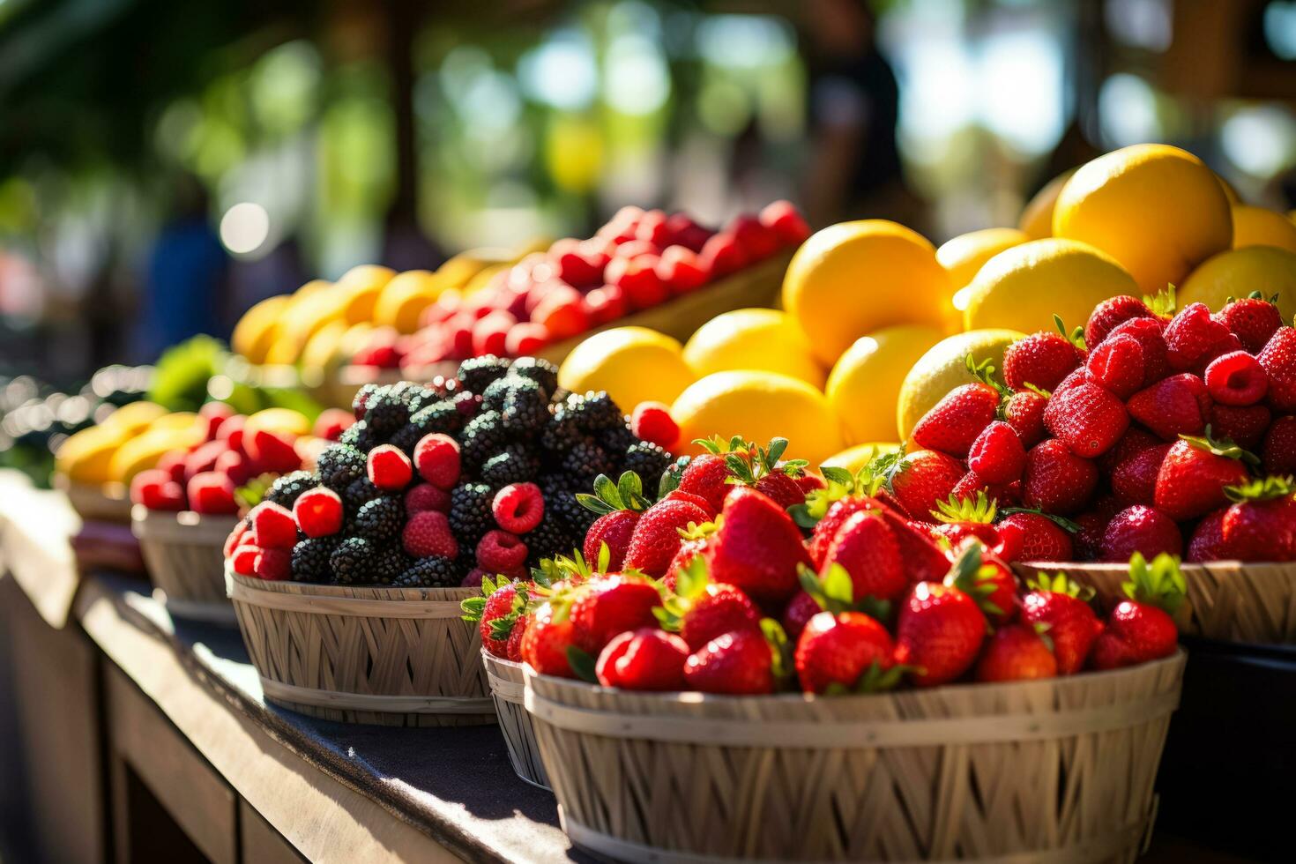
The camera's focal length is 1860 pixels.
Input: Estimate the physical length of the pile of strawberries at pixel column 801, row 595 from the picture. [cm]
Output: 22.7
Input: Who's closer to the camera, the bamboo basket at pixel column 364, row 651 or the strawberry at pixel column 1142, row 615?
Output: strawberry
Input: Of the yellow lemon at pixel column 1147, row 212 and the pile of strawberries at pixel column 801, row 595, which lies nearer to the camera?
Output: pile of strawberries
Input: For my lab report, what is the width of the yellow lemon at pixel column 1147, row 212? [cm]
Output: 6.6
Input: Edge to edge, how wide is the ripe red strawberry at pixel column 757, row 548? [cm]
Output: 4.1
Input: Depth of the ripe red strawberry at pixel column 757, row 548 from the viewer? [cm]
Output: 62.1
